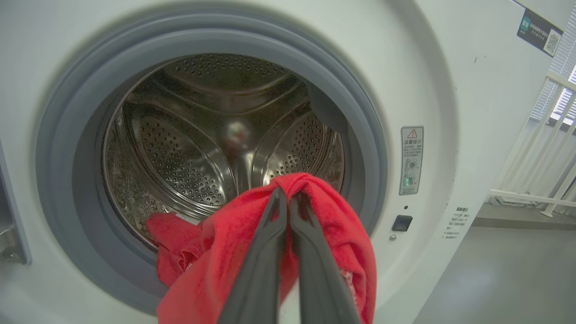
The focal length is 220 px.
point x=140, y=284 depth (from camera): 9.4 inches
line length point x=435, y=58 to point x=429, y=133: 2.7 inches
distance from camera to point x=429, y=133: 8.4 inches
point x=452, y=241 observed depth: 10.3 inches
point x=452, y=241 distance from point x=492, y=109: 6.2 inches
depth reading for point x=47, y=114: 5.8 inches
